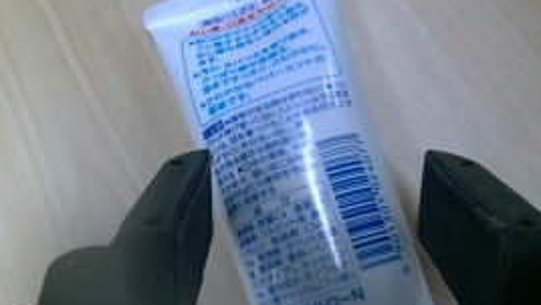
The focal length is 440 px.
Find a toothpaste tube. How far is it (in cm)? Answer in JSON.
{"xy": [251, 39], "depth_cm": 13.0}
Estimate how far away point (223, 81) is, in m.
0.12
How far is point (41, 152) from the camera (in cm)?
15.0
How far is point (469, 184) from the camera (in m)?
0.08
